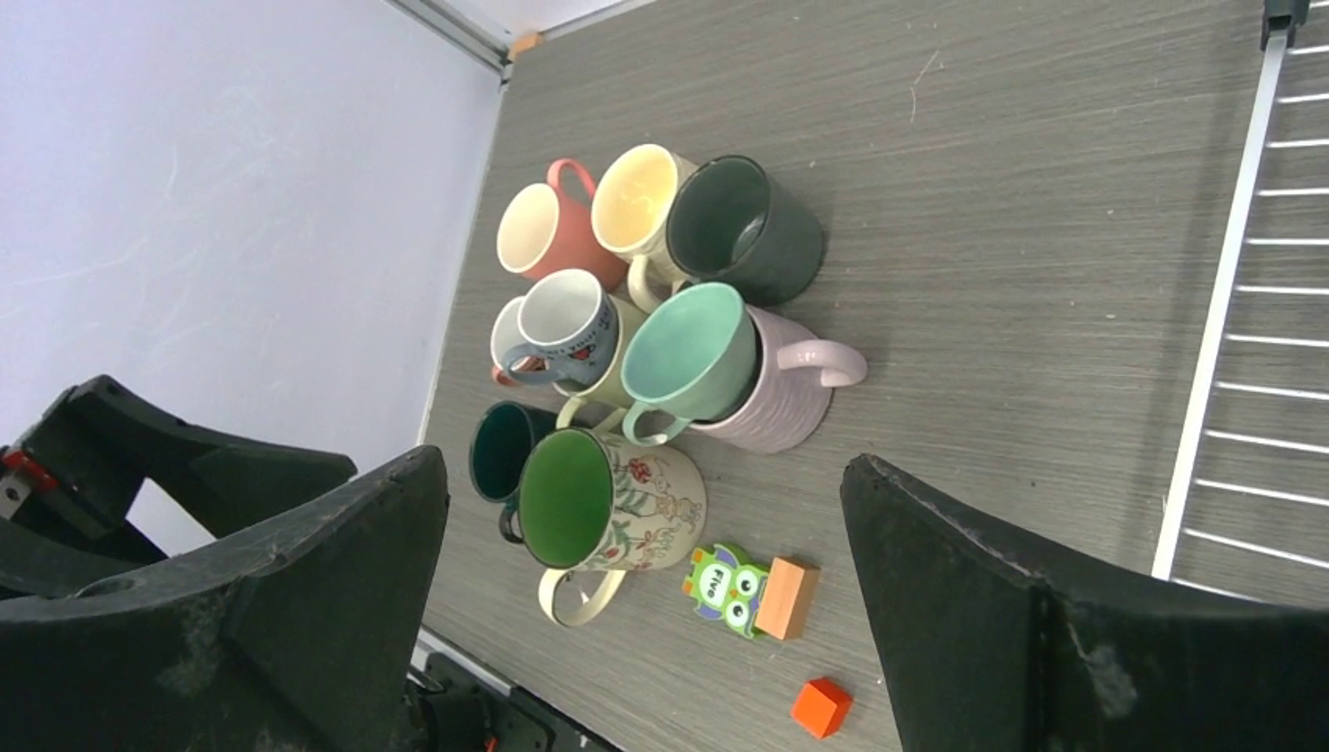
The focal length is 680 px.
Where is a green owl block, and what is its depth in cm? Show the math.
Location: (726, 580)
Endpoints: (718, 619), (739, 549)
Apparent span = sqrt((739 - 718)^2 + (619 - 549)^2) = 73 px
Real span ≈ 5.3 cm
Distance = focal length * real span / apparent span = 680 * 5.3 / 73 = 49.4 cm
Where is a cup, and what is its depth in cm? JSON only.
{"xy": [546, 238], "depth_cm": 59.2}
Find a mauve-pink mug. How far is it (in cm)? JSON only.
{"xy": [809, 364], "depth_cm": 42.2}
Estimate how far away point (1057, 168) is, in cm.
42.1
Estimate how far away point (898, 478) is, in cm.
12.1
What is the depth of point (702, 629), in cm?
51.8
